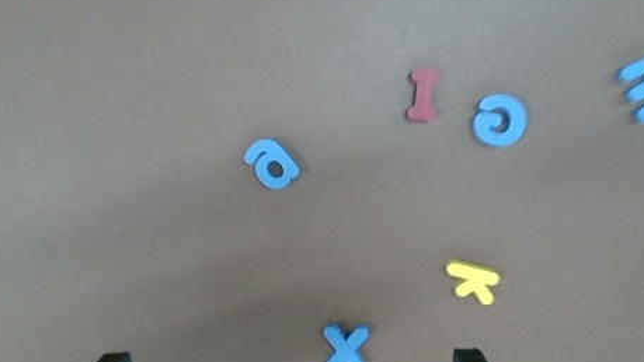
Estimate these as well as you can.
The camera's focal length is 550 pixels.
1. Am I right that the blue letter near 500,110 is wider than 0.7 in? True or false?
true
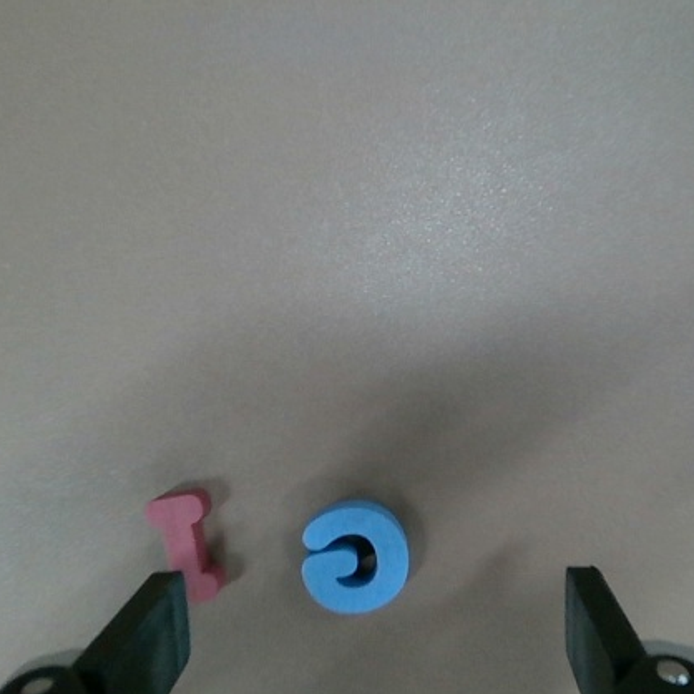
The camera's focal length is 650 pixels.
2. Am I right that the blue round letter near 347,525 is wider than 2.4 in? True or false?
false
